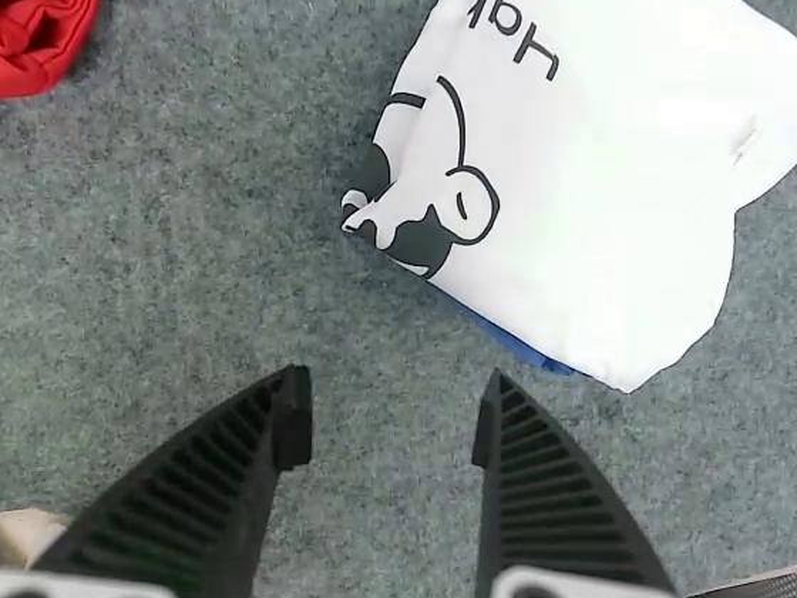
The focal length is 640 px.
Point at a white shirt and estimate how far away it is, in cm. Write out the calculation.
Pixel: (598, 182)
Edges: (409, 51), (735, 222)
Size in the image = sqrt((735 - 409)**2 + (222 - 51)**2) = 368 px
True size ~ 14.0 cm
Distance = focal length * true size / size in the image = 640 * 14.0 / 368 = 24.3 cm
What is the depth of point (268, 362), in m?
0.265
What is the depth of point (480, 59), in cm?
23.0
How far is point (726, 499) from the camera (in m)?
0.319
